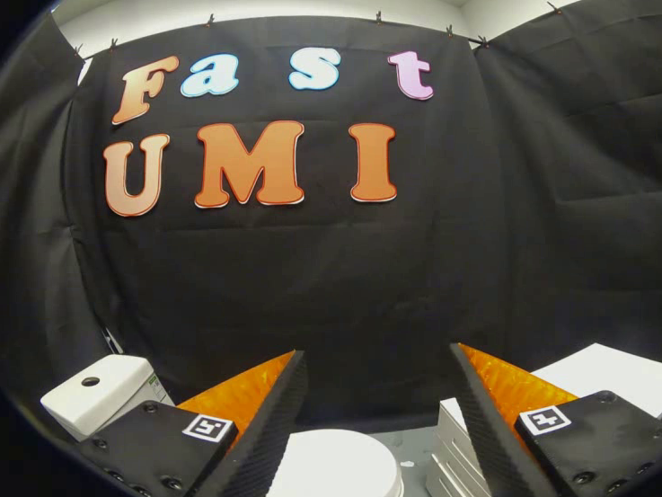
1. Tell me how far into the scene point (483, 262) sits, measured from the camera.
110.8cm
2. What distance separates point (184, 47) from the camera?
91.5cm
3. Compute the depth of point (321, 324) in camera coordinates.
107.7cm
4. How far apart are point (483, 262) and point (321, 324) in real space, point to point?
72.1cm
5. What's the camera's distance to point (392, 223)?
109.3cm
6. I'd like the distance from the camera to point (260, 113).
99.4cm
7. What's the camera depth reading for point (536, 233)?
96.9cm
8. Need depth of point (532, 242) from the camera.
99.3cm
